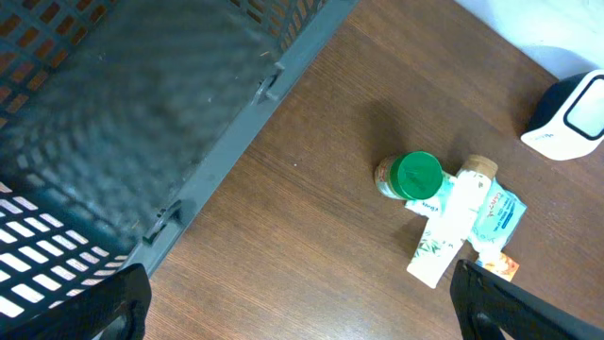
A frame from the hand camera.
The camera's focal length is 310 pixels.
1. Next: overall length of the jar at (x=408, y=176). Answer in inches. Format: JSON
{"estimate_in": 3.7}
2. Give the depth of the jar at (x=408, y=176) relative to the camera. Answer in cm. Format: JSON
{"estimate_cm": 40.5}
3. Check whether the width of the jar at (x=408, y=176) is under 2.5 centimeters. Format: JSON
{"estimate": false}
